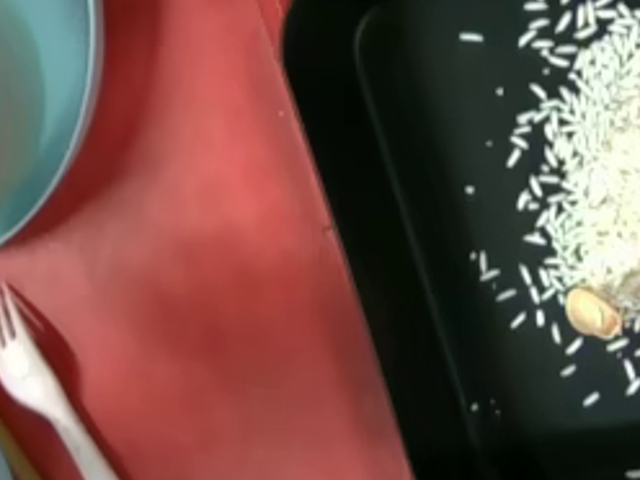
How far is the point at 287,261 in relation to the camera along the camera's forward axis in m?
0.29

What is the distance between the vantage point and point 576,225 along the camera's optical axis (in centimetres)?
25.5

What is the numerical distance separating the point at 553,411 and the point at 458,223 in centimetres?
6.7

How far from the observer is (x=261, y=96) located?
281 millimetres

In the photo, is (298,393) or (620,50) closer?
(620,50)

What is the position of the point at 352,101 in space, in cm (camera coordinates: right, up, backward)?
(1.0, 4.3, -26.3)

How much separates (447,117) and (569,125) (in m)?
0.04

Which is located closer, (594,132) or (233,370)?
(594,132)

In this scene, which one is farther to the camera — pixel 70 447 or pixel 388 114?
pixel 70 447

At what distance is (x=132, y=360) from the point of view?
31.8 cm

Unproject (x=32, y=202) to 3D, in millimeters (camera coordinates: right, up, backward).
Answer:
(-104, 13, -296)

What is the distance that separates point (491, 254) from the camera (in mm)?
266

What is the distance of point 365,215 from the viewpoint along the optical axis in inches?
10.03

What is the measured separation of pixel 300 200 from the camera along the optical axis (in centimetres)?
28.4

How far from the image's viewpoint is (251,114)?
28.3cm

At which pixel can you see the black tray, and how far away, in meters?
(378, 187), 0.264 meters

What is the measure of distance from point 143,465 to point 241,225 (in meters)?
0.11

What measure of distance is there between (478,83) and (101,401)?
188 millimetres
